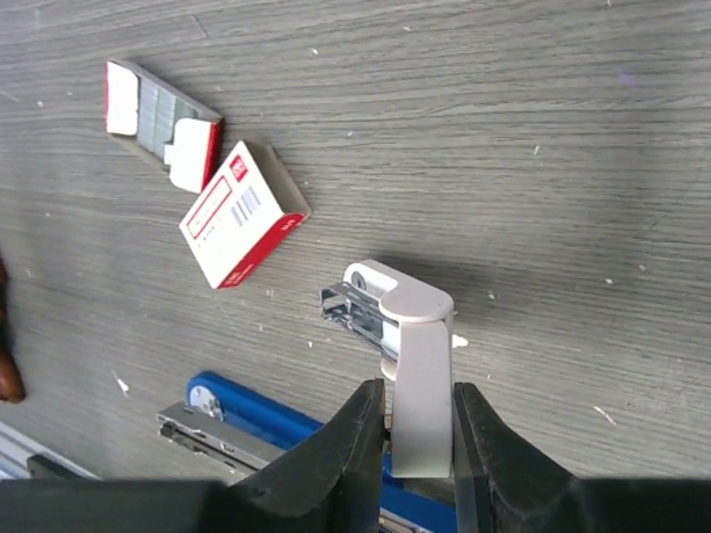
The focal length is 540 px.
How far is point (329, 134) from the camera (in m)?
0.223
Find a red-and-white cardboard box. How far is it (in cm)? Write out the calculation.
Position in the image: (251, 202)
Edges: (208, 184), (273, 248)
Apparent size = sqrt((273 - 208)^2 + (248 - 184)^2) = 91 px
True size ≈ 4.2 cm
Depth = focal length * true size / apparent size = 540 * 4.2 / 91 = 24.9 cm
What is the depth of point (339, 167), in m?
0.225
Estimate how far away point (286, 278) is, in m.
0.261
